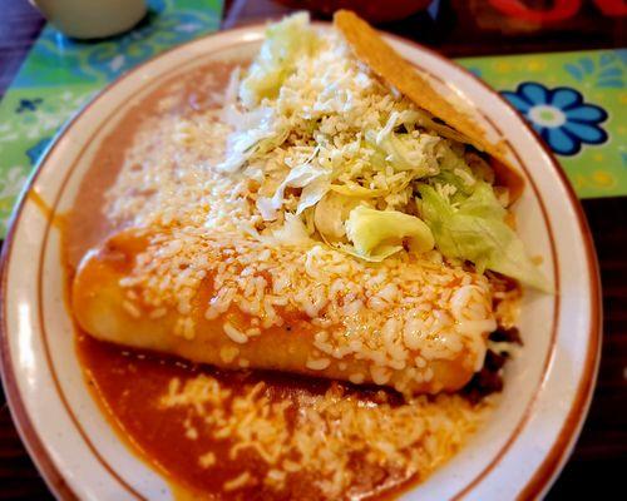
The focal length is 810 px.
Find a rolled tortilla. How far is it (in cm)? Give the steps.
Position in the image: (271, 342)
Opposite edges: (72, 297), (482, 361)
Apparent span = √((482 - 72)² + (361 - 297)²) = 415 px
True span ≈ 15.5 cm
Distance = focal length × true span / apparent span = 810 × 15.5 / 415 = 30.3 cm
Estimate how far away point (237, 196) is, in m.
0.348
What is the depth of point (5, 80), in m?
0.439
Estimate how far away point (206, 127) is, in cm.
38.7
